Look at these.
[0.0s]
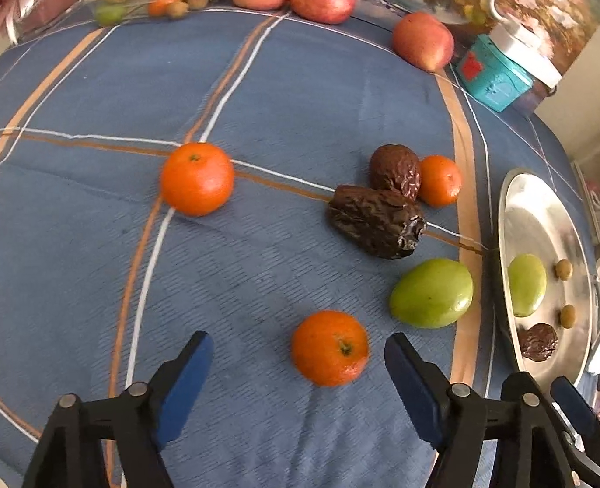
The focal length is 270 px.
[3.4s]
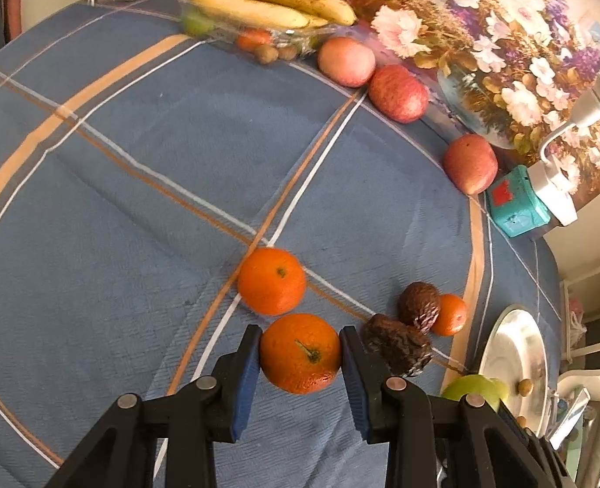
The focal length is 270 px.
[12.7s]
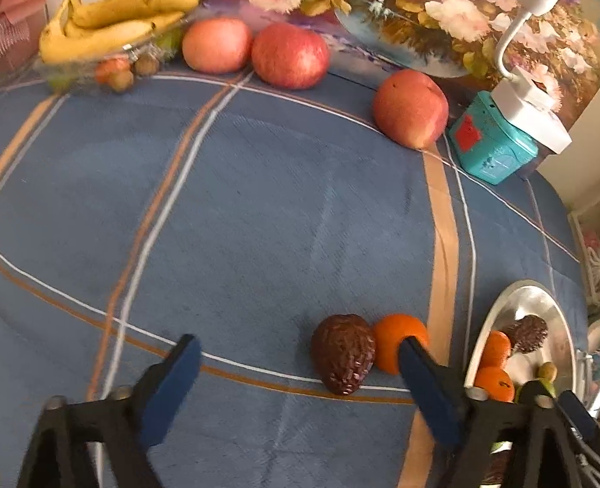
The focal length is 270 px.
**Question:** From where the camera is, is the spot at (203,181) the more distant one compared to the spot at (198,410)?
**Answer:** Yes

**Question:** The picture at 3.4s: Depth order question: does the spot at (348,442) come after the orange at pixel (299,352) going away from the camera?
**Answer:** Yes

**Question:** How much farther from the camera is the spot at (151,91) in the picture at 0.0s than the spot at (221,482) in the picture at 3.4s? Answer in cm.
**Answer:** 5.1 centimeters

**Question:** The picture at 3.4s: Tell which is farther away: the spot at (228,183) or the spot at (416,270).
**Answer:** The spot at (416,270)

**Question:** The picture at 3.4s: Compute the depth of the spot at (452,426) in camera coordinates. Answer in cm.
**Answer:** 5.9 centimeters

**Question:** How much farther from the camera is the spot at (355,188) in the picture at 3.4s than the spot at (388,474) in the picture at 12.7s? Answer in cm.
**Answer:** 10.7 centimeters

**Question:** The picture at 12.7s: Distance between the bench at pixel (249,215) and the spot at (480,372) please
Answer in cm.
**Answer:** 18.2 centimeters

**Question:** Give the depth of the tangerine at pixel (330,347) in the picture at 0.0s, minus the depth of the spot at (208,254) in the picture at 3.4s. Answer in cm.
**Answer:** -5.4 centimeters

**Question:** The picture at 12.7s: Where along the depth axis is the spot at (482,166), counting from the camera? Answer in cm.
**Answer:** 24.0 centimeters

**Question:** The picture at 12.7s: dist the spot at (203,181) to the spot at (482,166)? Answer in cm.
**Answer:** 28.0 centimeters

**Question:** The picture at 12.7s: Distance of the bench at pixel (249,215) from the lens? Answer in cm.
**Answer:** 16.6 centimeters

